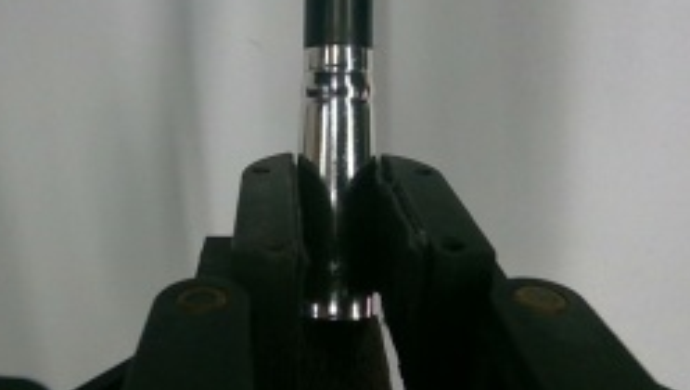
the spot at pixel (62, 149) depth estimate: 154mm.
the makeup brush @ (338, 132) depth estimate: 90mm.
the spot at pixel (73, 132) depth estimate: 153mm.
the spot at pixel (59, 266) depth estimate: 162mm.
the spot at pixel (82, 18) depth estimate: 146mm.
the spot at pixel (118, 107) depth estimate: 154mm.
larger camera distance the spot at pixel (31, 369) or the spot at pixel (644, 266): The spot at pixel (644, 266).
